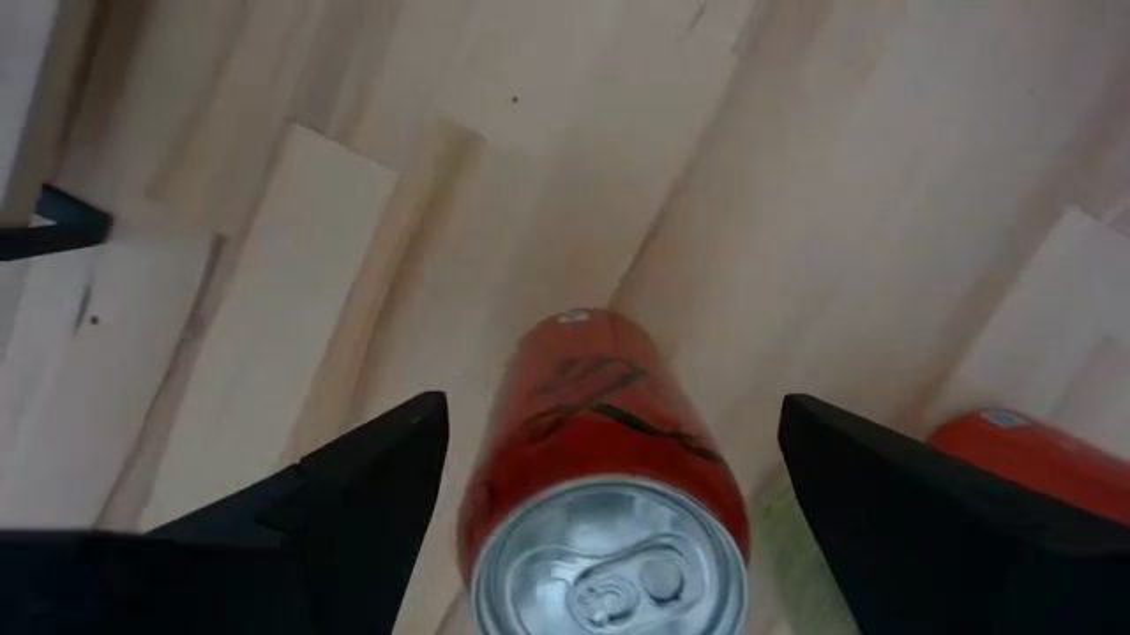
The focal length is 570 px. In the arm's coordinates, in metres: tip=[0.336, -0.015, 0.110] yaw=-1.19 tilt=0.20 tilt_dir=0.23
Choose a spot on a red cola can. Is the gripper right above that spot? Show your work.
Red cola can: at (601, 461)
Spot straight below the gripper: (618, 414)
Error right in the image ≈ -0.004 m
Error up in the image ≈ -0.006 m
Image right, in the arm's axes = (cos(yaw), sin(yaw)) = (cos(-1.19), sin(-1.19)) = (0.372, -0.928)
Image up, in the arm's axes = (-sin(yaw), cos(yaw)) = (0.928, 0.372)
Move = error right × image right + error up × image up = -0.004 × (0.372, -0.928) + (-0.006) × (0.928, 0.372) = (-0.007, 0.001) m
Target = tip + move = (0.336, -0.015) + (-0.007, 0.001) = (0.329, -0.014) m
Distance to move = √((-0.007)² + 0.001²) = 0.007 m
Lined up (within 0.02 m)? 0.007 < 0.02, so yes
